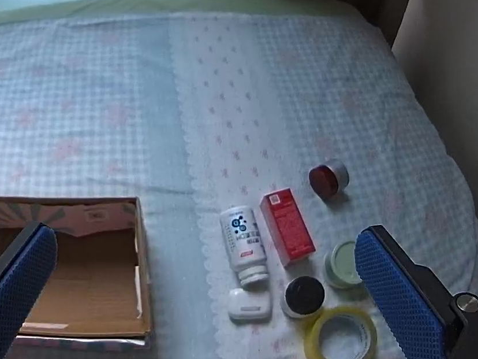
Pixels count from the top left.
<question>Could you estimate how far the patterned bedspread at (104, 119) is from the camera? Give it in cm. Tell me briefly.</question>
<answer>In this image, the depth of the patterned bedspread at (104, 119) is roughly 59 cm.</answer>
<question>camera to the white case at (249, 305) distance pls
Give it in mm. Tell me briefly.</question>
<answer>The white case at (249, 305) is at a depth of 429 mm.</answer>
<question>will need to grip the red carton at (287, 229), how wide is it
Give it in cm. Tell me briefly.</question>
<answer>For the red carton at (287, 229), the width is 5 cm.</answer>
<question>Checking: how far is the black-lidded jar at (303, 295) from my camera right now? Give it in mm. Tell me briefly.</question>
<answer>The camera is separated from the black-lidded jar at (303, 295) by 413 mm.</answer>
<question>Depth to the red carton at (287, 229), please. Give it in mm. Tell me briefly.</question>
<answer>The depth of the red carton at (287, 229) is 472 mm.</answer>
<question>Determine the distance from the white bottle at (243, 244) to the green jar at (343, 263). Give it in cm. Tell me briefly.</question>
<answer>The distance from the white bottle at (243, 244) to the green jar at (343, 263) is 14 cm.</answer>
